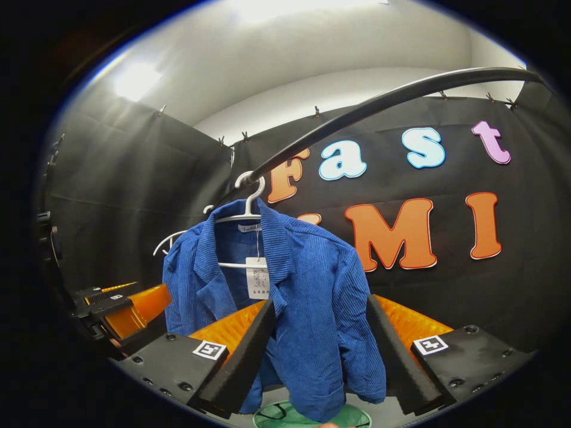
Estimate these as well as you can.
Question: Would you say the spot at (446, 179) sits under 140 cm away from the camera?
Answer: Yes

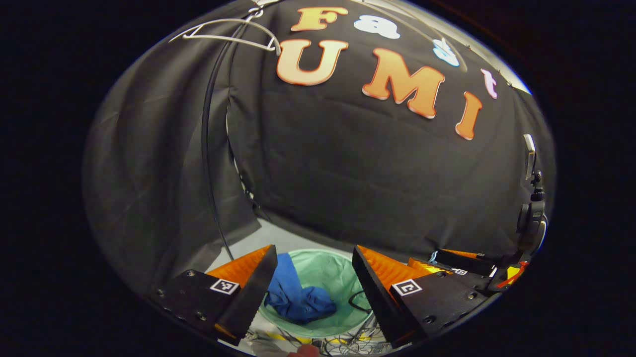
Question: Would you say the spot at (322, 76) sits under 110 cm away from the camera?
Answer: Yes

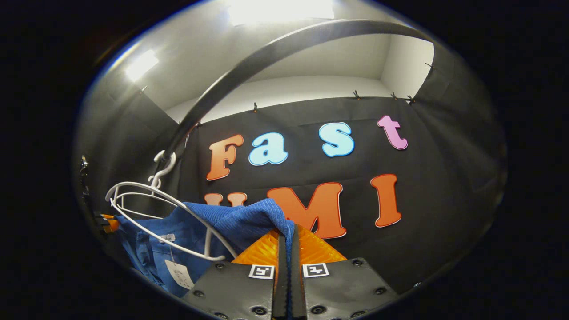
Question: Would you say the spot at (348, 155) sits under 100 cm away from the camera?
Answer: Yes

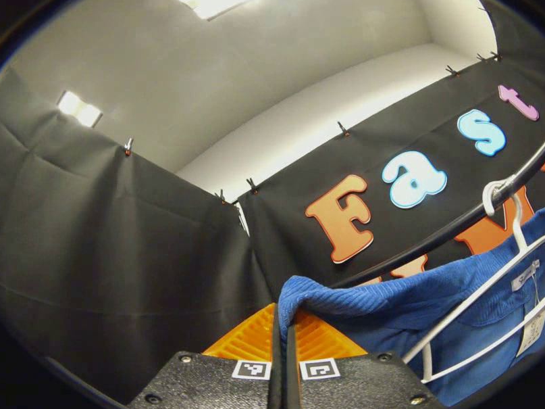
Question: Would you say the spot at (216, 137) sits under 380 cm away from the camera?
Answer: Yes

